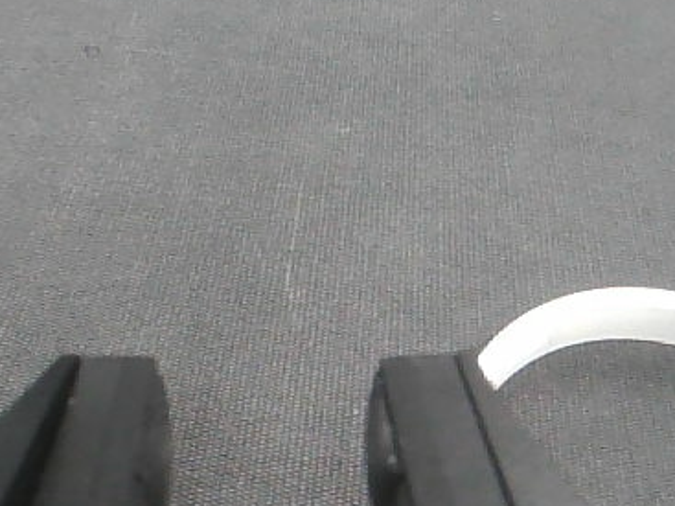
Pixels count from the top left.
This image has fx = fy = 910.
viewer distance to the point at (210,297) ... 34.4 centimetres
closest to lens, the point at (337,28) or the point at (276,381) ... The point at (276,381)
Euclidean distance the point at (447,124) to the point at (179,192) ... 13.0 centimetres
